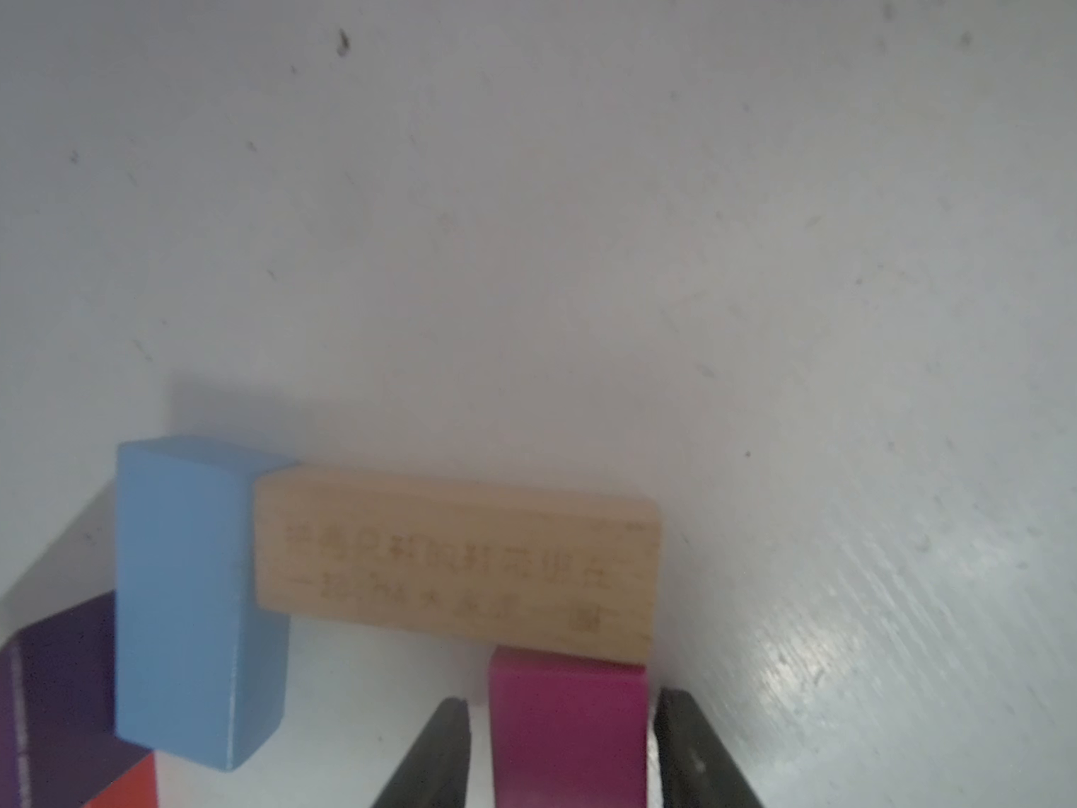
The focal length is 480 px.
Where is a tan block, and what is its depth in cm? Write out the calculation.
Position in the image: (455, 566)
Opposite edges: (254, 543), (657, 583)
Span in the image = sqrt((657 - 254)^2 + (583 - 543)^2) = 405 px
Actual span ≈ 6.7 cm
Distance = focal length * actual span / span in the image = 480 * 6.7 / 405 = 7.9 cm
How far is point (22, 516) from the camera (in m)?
0.11
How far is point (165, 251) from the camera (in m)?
0.10
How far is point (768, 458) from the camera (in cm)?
8.2
